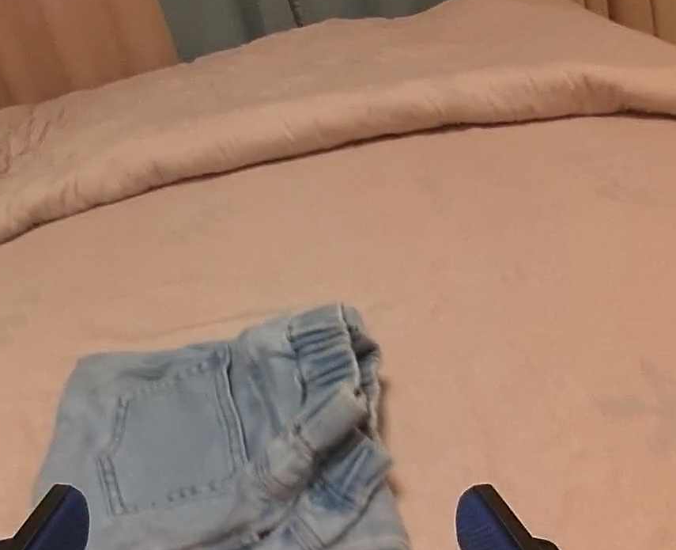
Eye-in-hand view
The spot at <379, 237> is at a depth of 46.1cm.
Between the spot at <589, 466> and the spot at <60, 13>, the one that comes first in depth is the spot at <589, 466>.
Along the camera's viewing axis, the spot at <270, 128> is 65.5cm out.
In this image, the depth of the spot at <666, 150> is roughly 52.7cm.
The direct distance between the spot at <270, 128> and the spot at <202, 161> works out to 10.9cm.
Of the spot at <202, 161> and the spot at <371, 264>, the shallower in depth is the spot at <371, 264>.
